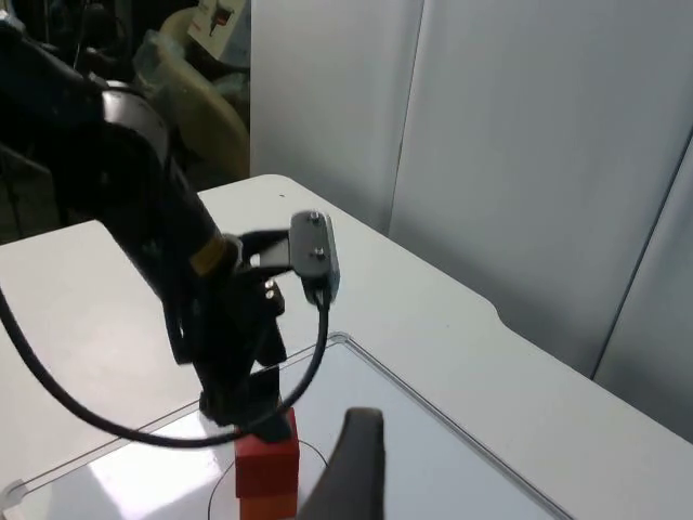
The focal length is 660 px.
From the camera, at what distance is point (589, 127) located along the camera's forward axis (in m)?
0.765

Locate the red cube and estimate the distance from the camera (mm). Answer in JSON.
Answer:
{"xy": [267, 456], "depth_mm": 506}

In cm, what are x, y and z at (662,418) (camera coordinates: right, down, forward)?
(38.6, 17.0, 81.3)

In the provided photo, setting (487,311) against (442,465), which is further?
(487,311)

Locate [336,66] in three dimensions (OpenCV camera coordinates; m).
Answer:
(-0.015, -0.337, 1.048)

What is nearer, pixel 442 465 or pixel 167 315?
pixel 167 315

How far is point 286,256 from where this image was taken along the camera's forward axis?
445 millimetres

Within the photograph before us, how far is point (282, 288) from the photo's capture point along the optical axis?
87.7cm

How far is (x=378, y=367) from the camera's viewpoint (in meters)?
0.758

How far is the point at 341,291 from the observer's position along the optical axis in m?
0.884

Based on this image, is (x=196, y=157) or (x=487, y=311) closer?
(x=487, y=311)

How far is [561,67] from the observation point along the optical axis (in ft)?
2.515

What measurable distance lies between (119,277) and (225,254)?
0.501 m

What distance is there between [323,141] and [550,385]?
1.918 ft

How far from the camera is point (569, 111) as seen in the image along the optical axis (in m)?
0.777

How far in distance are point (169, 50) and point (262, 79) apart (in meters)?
0.929

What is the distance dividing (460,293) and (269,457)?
481 millimetres

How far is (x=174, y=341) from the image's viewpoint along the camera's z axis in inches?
16.80
